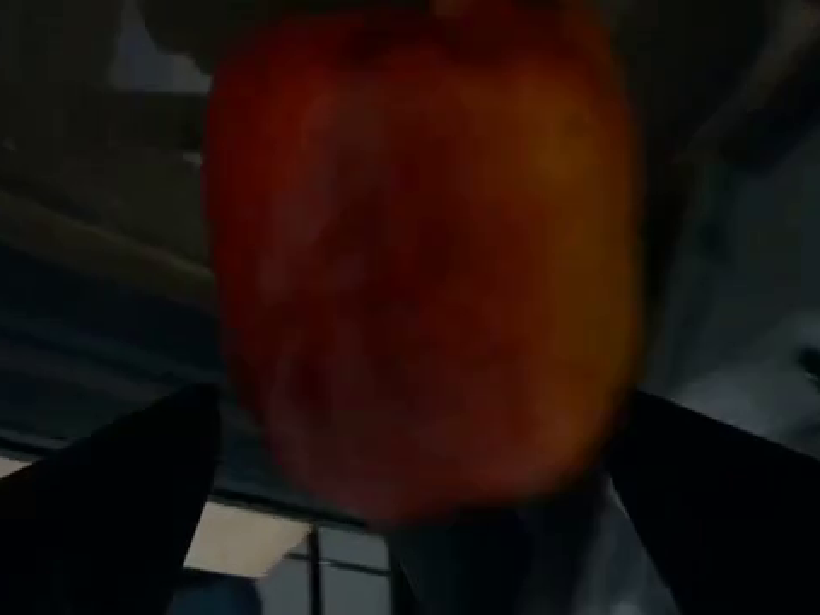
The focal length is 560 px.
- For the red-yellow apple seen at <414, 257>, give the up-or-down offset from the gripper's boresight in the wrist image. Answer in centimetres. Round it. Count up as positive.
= +4
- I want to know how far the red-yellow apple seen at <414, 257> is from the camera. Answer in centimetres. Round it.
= 7
